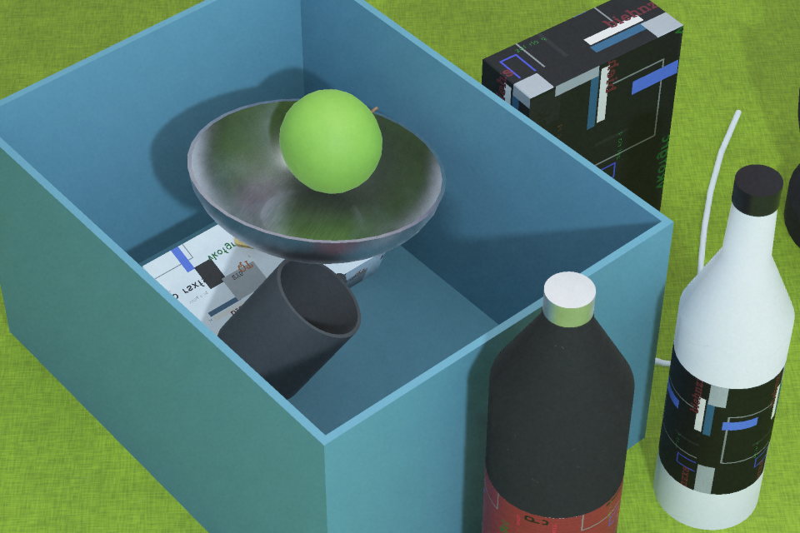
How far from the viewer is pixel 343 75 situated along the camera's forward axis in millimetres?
1558

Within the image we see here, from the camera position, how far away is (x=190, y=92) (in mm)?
1529

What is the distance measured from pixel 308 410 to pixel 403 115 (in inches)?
9.34

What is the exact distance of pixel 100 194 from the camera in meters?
1.524

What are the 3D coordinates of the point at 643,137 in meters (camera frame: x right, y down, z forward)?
(0.190, -0.100, 1.537)

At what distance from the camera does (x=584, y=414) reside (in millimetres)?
1165

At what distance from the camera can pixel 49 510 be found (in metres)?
1.422

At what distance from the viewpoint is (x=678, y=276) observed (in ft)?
5.230

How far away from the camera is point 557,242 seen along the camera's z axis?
4.693 ft

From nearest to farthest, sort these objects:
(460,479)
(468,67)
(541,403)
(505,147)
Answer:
(541,403)
(460,479)
(505,147)
(468,67)

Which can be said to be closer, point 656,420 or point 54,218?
point 54,218

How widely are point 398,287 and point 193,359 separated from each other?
33.4 centimetres

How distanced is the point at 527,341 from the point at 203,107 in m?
0.474

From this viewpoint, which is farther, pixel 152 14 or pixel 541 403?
pixel 152 14

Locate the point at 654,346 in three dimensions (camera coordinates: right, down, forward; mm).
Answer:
(180, 57, 1400)

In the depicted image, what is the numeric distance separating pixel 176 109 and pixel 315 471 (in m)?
0.423

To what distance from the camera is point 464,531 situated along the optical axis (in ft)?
4.463
